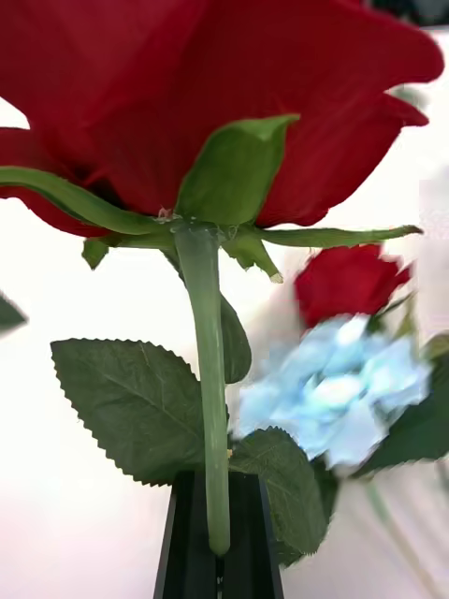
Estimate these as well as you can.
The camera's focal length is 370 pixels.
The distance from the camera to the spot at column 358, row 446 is 19.8 cm.
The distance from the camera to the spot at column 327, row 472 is 26.1 cm.
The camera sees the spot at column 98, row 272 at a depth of 27.4 cm.
